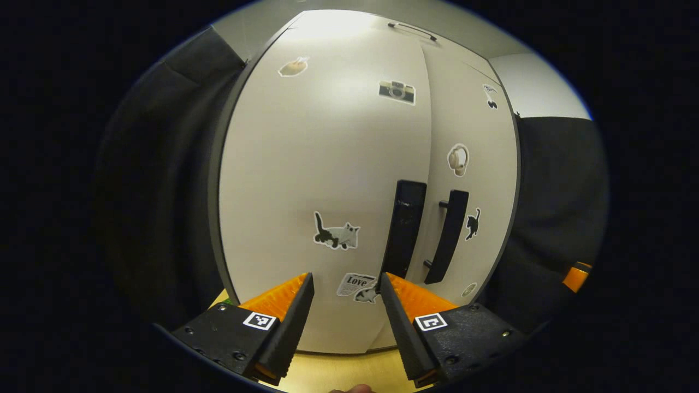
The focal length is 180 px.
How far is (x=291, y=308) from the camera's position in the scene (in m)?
0.083

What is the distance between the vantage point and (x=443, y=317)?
6.0 centimetres

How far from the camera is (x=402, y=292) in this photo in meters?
0.108
